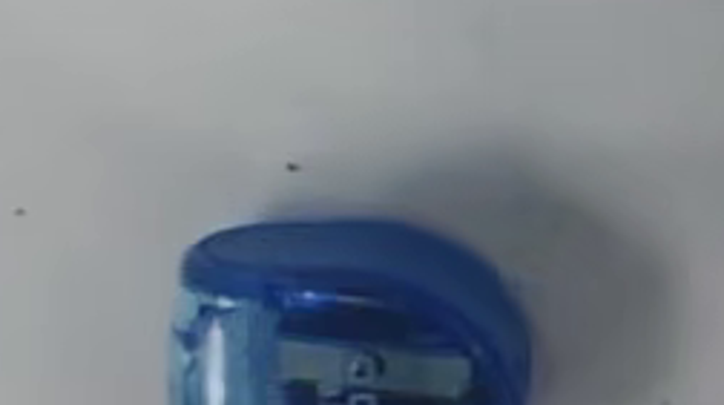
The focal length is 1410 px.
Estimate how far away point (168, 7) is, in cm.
15.8
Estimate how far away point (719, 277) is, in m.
0.16
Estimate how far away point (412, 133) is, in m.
0.16
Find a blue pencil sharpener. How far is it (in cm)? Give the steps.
Pixel: (351, 357)
Opposite edges: (170, 392), (527, 392)
Apparent span = 527 − 170 = 357 px
True span ≈ 3.9 cm
Depth = focal length × true span / apparent span = 1410 × 3.9 / 357 = 15.4 cm
